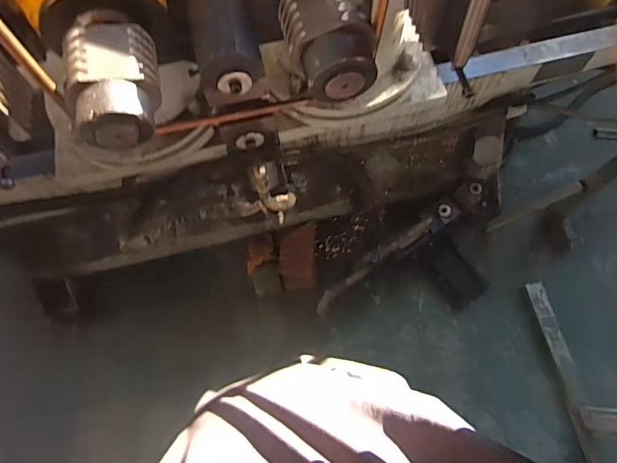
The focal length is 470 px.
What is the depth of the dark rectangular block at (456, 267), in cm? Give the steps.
Edges: (428, 242), (474, 301)
Actual size ≈ 23.6 cm
Size in the image = √((474 − 428)² + (301 − 242)²) = 75 px
Depth = focal length × actual size ÷ size in the image = 470 × 23.6 ÷ 75 = 147.9 cm
